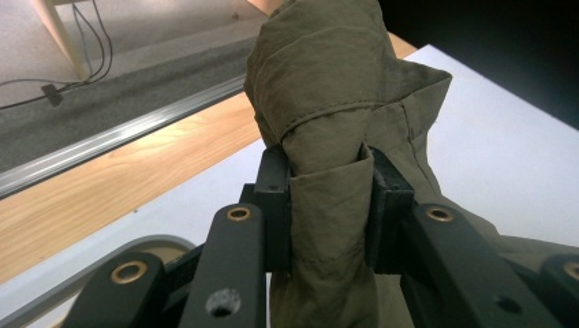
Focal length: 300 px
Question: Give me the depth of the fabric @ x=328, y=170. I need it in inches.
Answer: 3.1 in

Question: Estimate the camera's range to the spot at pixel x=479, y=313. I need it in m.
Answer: 0.045 m

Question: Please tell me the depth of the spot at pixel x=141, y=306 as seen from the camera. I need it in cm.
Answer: 5.1 cm

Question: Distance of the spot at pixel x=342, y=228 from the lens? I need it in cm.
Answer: 8.1 cm

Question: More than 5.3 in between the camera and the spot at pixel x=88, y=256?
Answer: yes

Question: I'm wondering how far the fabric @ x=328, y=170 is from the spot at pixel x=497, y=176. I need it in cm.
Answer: 41.9 cm

